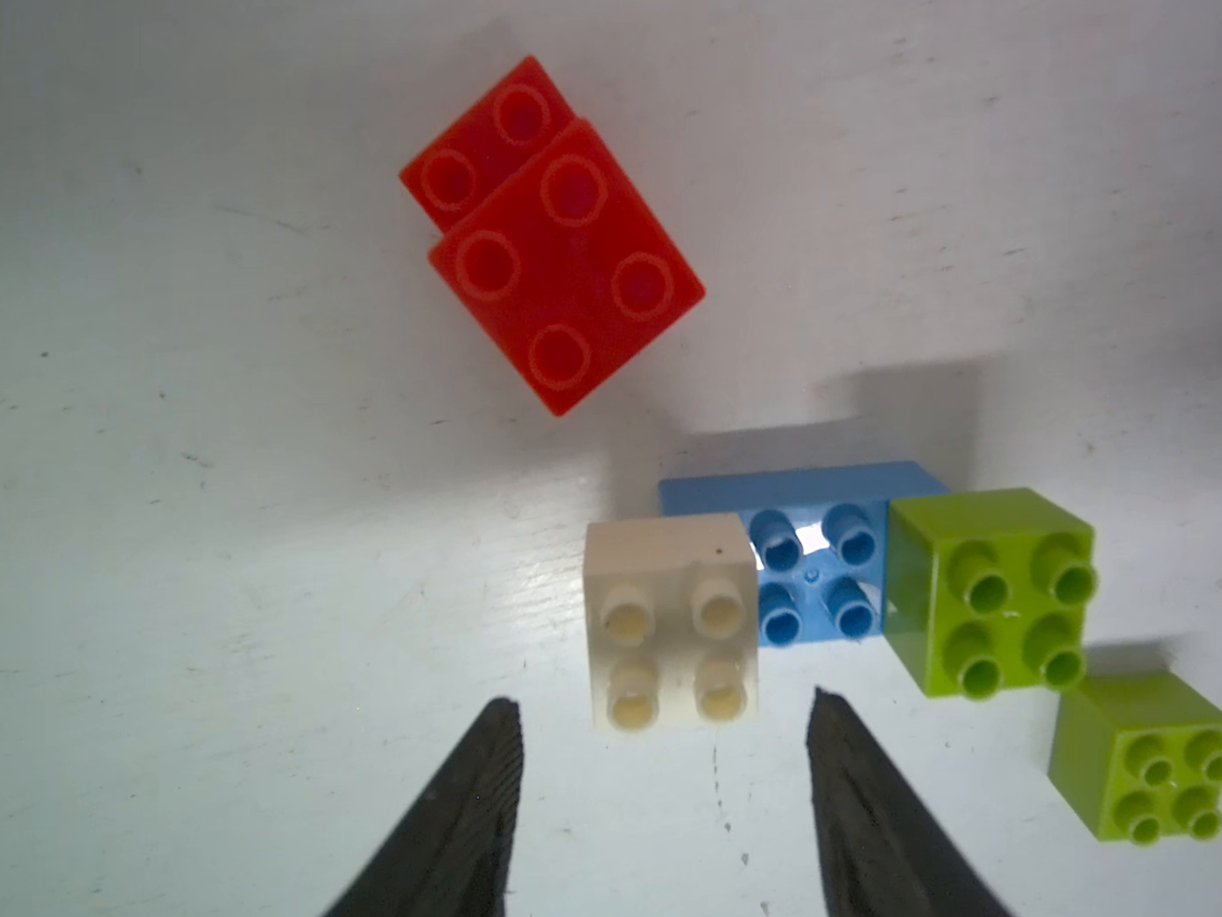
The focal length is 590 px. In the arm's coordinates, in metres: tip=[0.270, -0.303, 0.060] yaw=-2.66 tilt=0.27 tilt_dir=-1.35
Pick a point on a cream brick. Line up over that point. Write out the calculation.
Cream brick: at (672, 619)
Spot straight below the gripper: (667, 678)
Error right in the image ≈ 0.001 m
Error up in the image ≈ 0.010 m
Image right, in the arm's axes = (cos(yaw), sin(yaw)) = (cos(-2.66), sin(-2.66)) = (-0.886, -0.463)
Image up, in the arm's axes = (-sin(yaw), cos(yaw)) = (0.463, -0.886)
Move = error right × image right + error up × image up = 0.001 × (-0.886, -0.463) + 0.010 × (0.463, -0.886) = (0.004, -0.009) m
New position = tip + move = (0.270, -0.303) + (0.004, -0.009) = (0.274, -0.312) m
Distance to move = √(0.004² + (-0.009)²) = 0.010 m
Lined up before moving (within 0.02 m)? 0.010 < 0.02, so yes
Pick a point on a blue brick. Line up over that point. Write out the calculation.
Blue brick: at (813, 577)
Spot straight below the gripper: (667, 678)
Error right in the image ≈ 0.032 m
Error up in the image ≈ 0.006 m
Image right, in the arm's axes = (cos(yaw), sin(yaw)) = (cos(-2.66), sin(-2.66)) = (-0.886, -0.463)
Image up, in the arm's axes = (-sin(yaw), cos(yaw)) = (0.463, -0.886)
Move = error right × image right + error up × image up = 0.032 × (-0.886, -0.463) + 0.006 × (0.463, -0.886) = (-0.026, -0.020) m
New position = tip + move = (0.270, -0.303) + (-0.026, -0.020) = (0.244, -0.323) m
Distance to move = √((-0.026)² + (-0.020)²) = 0.033 m
Lined up before moving (within 0.02 m)? 0.033 ≥ 0.02, so no
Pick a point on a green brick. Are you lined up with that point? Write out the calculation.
Green brick: at (990, 592)
Spot straight below the gripper: (667, 678)
Error right in the image ≈ 0.061 m
Error up in the image ≈ 0.012 m
Image right, in the arm's axes = (cos(yaw), sin(yaw)) = (cos(-2.66), sin(-2.66)) = (-0.886, -0.463)
Image up, in the arm's axes = (-sin(yaw), cos(yaw)) = (0.463, -0.886)
Move = error right × image right + error up × image up = 0.061 × (-0.886, -0.463) + 0.012 × (0.463, -0.886) = (-0.048, -0.039) m
New position = tip + move = (0.270, -0.303) + (-0.048, -0.039) = (0.222, -0.342) m
Distance to move = √((-0.048)² + (-0.039)²) = 0.062 m
Lined up (within 0.02 m)? 0.062 ≥ 0.02, so no
